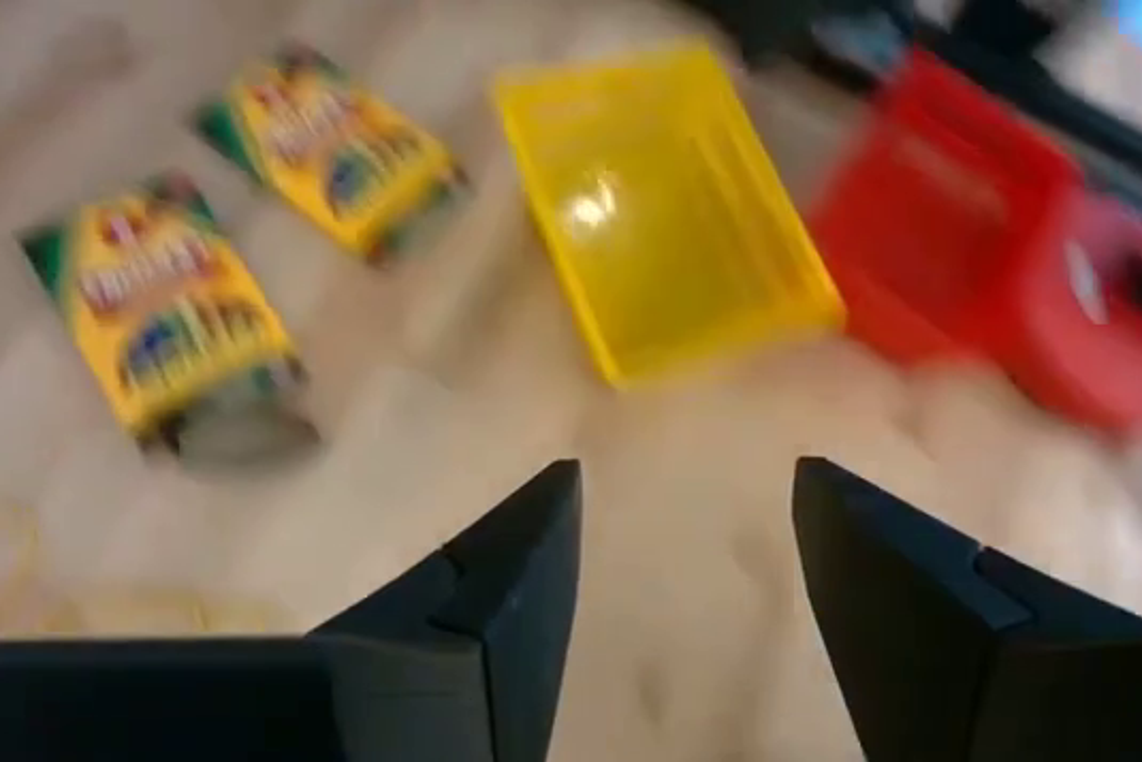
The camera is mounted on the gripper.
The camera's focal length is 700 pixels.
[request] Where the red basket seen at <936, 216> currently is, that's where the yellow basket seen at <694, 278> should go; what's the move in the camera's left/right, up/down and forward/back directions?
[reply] right 5.8 inches, up 1.7 inches, forward 1.8 inches
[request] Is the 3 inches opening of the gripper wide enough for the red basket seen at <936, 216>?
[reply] no
